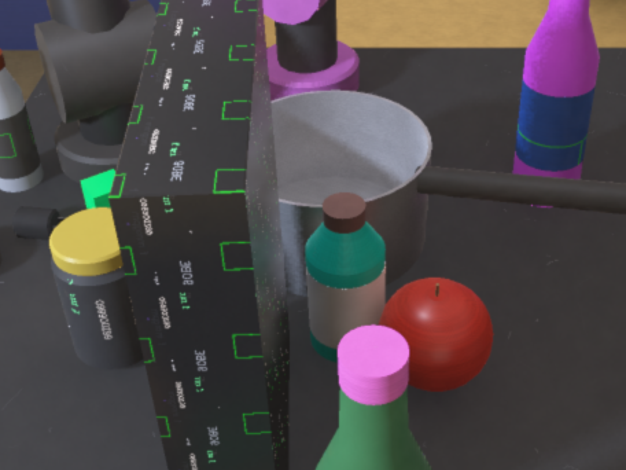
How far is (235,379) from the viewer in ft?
1.468

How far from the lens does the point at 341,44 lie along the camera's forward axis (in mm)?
1018

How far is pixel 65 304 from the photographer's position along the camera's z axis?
67.2cm

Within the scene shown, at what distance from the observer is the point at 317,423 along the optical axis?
660mm

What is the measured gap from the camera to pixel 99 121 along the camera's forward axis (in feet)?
2.840

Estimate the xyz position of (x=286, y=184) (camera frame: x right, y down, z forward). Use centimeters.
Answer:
(-2.5, -4.7, 87.2)

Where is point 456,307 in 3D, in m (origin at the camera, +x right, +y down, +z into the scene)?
(0.098, 0.049, 0.639)

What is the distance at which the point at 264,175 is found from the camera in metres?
0.501

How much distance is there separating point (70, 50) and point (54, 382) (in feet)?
0.961

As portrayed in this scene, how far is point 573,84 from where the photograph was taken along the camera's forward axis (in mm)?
756

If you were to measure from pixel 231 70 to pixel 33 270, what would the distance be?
41.5 cm

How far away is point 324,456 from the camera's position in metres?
0.446

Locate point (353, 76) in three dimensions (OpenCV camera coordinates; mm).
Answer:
(43, -168, 980)

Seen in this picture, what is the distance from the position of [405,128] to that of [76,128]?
328 millimetres

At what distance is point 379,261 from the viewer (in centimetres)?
65.5
